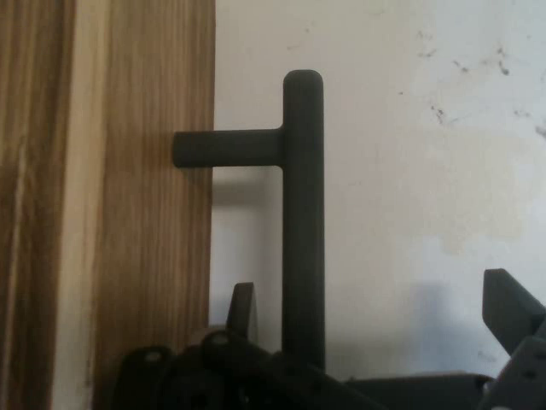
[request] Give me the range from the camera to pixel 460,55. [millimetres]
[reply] That's 247 mm.
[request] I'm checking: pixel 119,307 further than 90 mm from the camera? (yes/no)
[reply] yes
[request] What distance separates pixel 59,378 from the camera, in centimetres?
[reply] I'd estimate 12.5 cm.
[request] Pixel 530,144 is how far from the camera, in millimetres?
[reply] I'd estimate 235 mm.
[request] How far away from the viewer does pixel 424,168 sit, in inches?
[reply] Somewhere near 9.5 in.
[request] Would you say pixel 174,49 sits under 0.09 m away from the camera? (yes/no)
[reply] no
